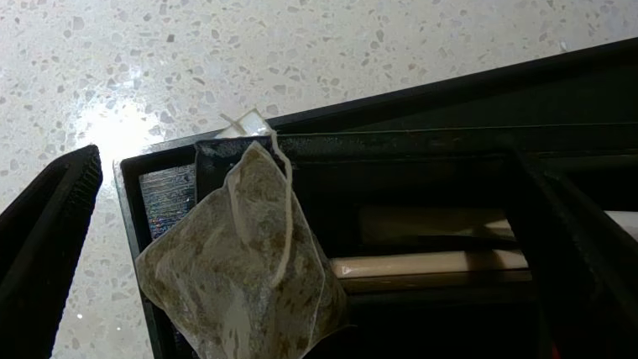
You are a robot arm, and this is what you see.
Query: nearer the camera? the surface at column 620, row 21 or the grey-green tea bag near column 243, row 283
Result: grey-green tea bag near column 243, row 283
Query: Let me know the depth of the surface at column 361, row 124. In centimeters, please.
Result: 21.7
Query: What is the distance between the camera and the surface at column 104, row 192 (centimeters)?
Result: 19.6
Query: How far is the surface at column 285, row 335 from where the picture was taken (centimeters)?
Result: 10.1
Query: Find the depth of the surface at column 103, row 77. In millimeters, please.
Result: 200
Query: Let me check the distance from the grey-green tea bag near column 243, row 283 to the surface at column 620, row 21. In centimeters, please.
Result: 21.9
